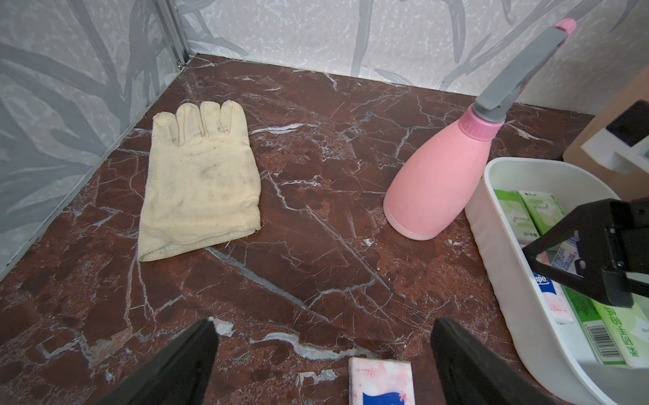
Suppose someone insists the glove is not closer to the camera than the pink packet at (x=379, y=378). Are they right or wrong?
Right.

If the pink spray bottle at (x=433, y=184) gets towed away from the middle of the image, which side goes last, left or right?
Left.

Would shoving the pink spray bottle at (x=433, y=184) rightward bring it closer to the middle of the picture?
No.

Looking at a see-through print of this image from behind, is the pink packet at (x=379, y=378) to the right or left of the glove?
Left.

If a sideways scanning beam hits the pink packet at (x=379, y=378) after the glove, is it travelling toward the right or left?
Right.

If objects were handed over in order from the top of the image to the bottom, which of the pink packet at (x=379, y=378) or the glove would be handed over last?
The pink packet.

